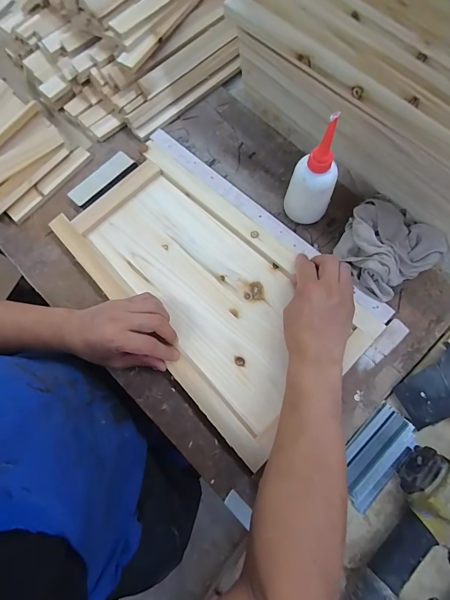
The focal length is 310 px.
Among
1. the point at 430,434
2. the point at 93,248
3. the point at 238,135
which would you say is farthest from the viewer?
the point at 238,135

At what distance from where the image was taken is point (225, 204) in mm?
475

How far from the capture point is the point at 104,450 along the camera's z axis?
37.4 cm

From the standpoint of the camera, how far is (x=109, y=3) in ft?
1.531

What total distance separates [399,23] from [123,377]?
0.503 metres

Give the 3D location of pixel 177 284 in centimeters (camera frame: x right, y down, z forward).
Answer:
(-6.9, -2.1, 45.5)

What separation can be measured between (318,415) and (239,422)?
0.414 feet

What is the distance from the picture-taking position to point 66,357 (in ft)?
1.331

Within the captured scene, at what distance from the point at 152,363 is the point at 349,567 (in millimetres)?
347

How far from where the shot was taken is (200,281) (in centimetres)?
45.5

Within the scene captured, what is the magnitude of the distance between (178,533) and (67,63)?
765 millimetres

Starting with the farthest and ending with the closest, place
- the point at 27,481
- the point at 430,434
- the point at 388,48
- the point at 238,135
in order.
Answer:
the point at 238,135, the point at 430,434, the point at 388,48, the point at 27,481

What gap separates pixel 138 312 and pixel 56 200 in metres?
0.261

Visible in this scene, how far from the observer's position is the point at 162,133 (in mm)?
517

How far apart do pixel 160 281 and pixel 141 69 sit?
13.00 inches

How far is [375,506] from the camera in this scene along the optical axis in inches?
15.13

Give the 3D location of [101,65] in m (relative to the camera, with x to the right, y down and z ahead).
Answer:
(-0.192, -0.365, 0.502)

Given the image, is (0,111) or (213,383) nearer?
(213,383)

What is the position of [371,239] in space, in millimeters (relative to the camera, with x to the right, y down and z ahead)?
(194, -79, 417)

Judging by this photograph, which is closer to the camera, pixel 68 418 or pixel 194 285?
pixel 68 418

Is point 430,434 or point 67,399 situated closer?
point 67,399

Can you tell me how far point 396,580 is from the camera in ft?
1.078

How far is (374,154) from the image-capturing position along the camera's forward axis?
1.440 ft
